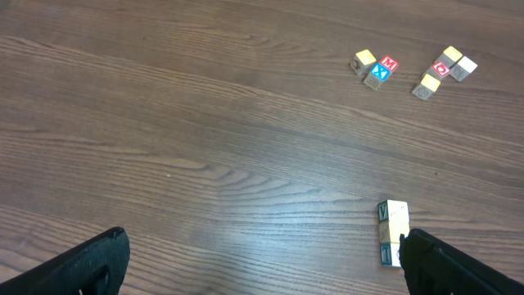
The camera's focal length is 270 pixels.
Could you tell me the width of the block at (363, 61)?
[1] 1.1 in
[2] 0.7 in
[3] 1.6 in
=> [3] 1.6 in
